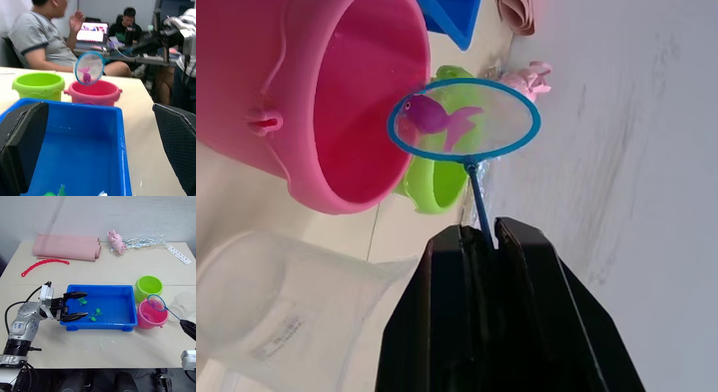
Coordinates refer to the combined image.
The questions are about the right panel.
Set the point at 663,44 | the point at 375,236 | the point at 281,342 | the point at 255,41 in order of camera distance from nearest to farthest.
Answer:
the point at 255,41 → the point at 281,342 → the point at 375,236 → the point at 663,44

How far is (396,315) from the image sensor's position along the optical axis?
66mm

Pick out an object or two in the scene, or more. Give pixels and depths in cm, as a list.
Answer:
- pink fish [430, 115]: 18.9 cm

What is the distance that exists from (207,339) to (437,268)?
0.233 m

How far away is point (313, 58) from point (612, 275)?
0.747m

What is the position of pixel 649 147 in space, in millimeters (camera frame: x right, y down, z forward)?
(358, -91, 733)

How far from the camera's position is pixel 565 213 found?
789mm

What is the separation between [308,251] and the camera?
25.6cm

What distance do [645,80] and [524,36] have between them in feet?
0.798

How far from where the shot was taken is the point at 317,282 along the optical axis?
0.238 metres

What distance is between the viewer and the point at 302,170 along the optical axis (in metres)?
0.160

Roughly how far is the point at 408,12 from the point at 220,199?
0.522 feet

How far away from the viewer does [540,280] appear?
6.5 centimetres

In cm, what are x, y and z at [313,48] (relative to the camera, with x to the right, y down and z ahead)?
(-5.4, -5.5, 14.8)

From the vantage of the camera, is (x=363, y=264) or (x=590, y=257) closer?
(x=363, y=264)

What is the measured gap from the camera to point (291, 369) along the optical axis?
0.700 feet

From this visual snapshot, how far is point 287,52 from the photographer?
0.150 m

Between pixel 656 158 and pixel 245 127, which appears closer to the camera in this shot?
pixel 245 127
